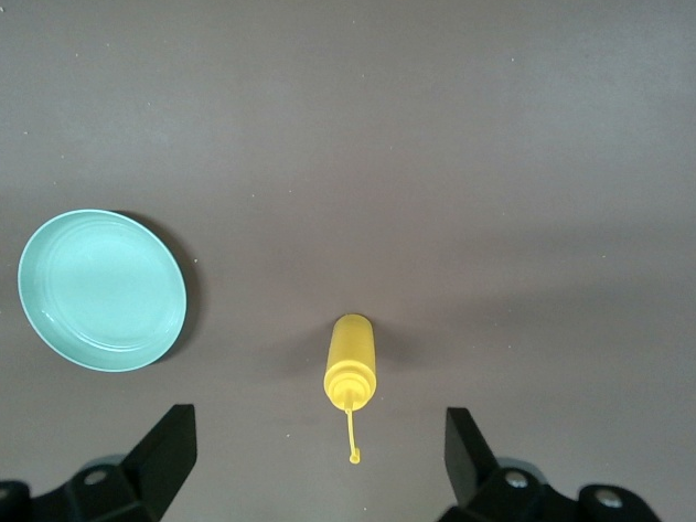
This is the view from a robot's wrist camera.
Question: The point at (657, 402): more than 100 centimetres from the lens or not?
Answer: No.

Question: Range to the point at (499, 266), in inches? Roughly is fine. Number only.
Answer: 20

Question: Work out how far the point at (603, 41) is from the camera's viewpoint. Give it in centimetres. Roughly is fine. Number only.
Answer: 44

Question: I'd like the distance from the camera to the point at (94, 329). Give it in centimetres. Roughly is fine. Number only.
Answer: 53

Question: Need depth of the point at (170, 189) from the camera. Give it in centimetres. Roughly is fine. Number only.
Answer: 49

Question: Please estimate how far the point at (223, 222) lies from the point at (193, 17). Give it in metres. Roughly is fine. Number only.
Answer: 0.22

